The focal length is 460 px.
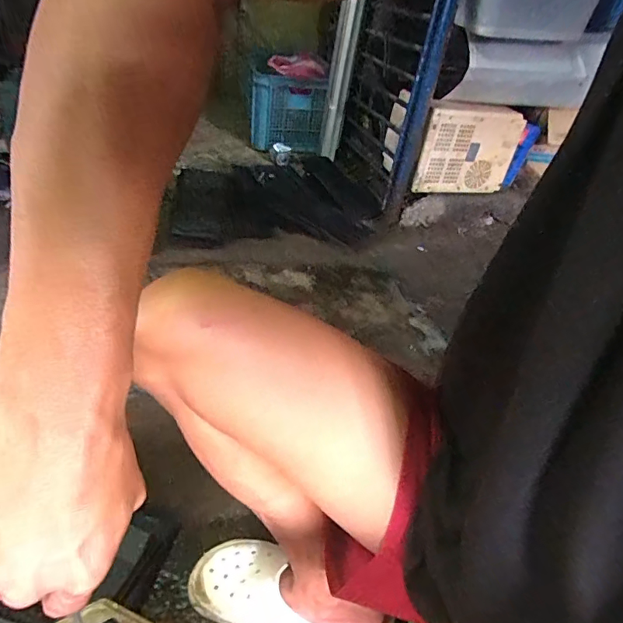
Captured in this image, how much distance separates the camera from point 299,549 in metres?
0.502

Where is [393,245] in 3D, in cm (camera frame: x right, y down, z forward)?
(27.0, -21.6, 151.0)

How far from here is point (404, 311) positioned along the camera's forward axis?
1.210 m

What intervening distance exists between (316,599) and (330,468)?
0.222 meters

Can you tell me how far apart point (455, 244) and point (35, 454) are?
5.106 ft

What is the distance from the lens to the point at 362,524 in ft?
1.412

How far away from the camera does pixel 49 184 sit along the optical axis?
0.646 feet

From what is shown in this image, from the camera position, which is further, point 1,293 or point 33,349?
point 1,293

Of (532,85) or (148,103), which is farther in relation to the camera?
(532,85)

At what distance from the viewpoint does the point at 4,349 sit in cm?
20.5

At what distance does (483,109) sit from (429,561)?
4.534ft

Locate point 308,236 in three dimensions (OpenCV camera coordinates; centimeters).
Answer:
(-1.1, -24.0, 146.9)

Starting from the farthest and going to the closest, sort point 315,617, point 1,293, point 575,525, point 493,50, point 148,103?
1. point 493,50
2. point 1,293
3. point 315,617
4. point 575,525
5. point 148,103

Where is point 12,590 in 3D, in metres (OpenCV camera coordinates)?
(-0.136, 0.127, 0.209)

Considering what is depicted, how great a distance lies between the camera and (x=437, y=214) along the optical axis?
1585mm

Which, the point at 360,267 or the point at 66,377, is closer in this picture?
the point at 66,377

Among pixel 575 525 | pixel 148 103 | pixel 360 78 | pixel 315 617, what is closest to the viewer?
pixel 148 103

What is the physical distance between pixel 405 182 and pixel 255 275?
628mm

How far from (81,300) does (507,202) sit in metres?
1.699

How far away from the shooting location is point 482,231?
1.622 meters

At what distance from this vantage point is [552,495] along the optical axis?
25.7cm

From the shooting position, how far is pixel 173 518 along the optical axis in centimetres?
69.1

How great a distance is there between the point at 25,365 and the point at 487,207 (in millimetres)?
1662
